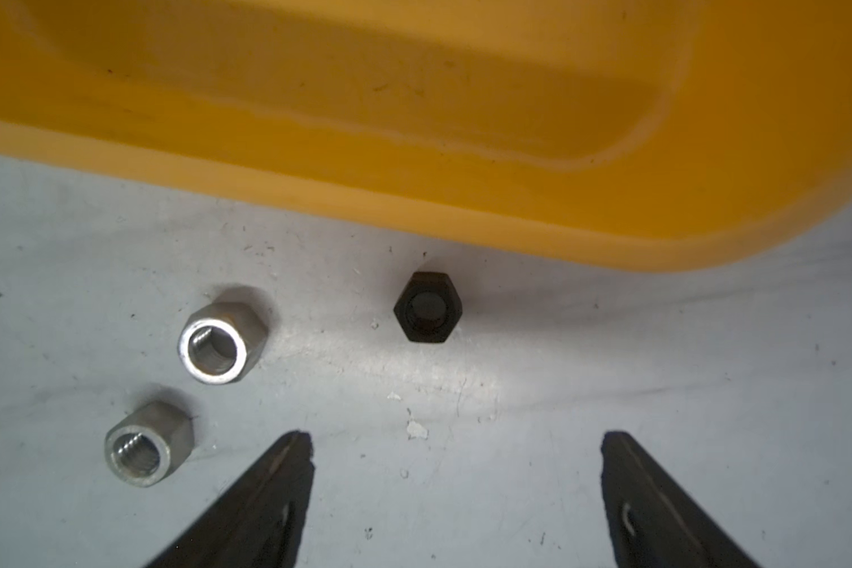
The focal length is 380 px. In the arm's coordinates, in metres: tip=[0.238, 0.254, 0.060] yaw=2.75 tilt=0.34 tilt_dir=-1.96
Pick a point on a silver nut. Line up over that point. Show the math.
Silver nut: pixel (149, 441)
Spot straight below the gripper: (459, 365)
Error right in the picture ≈ -0.114 m
Error up in the picture ≈ -0.026 m
Picture right, in the arm's axes = (cos(yaw), sin(yaw)) = (cos(2.75), sin(2.75)) = (-0.924, 0.382)
Picture up, in the arm's axes = (-sin(yaw), cos(yaw)) = (-0.382, -0.924)
Move = error right * picture right + error up * picture up = -0.114 * (-0.924, 0.382) + (-0.026) * (-0.382, -0.924) = (0.115, -0.020) m
New position = tip + move = (0.238, 0.254) + (0.115, -0.020) = (0.353, 0.234) m
Distance to move = sqrt(0.115^2 + (-0.020)^2) = 0.117 m
Lined up already (within 0.02 m)? 0.117 >= 0.02, so no
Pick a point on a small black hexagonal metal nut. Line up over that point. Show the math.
Small black hexagonal metal nut: pixel (428, 310)
Spot straight below the gripper: (459, 365)
Error right in the picture ≈ -0.011 m
Error up in the picture ≈ 0.021 m
Picture right, in the arm's axes = (cos(yaw), sin(yaw)) = (cos(2.75), sin(2.75)) = (-0.924, 0.382)
Picture up, in the arm's axes = (-sin(yaw), cos(yaw)) = (-0.382, -0.924)
Move = error right * picture right + error up * picture up = -0.011 * (-0.924, 0.382) + 0.021 * (-0.382, -0.924) = (0.002, -0.024) m
New position = tip + move = (0.238, 0.254) + (0.002, -0.024) = (0.240, 0.230) m
Distance to move = sqrt(0.002^2 + (-0.024)^2) = 0.024 m
Lined up already (within 0.02 m)? 0.024 >= 0.02, so no
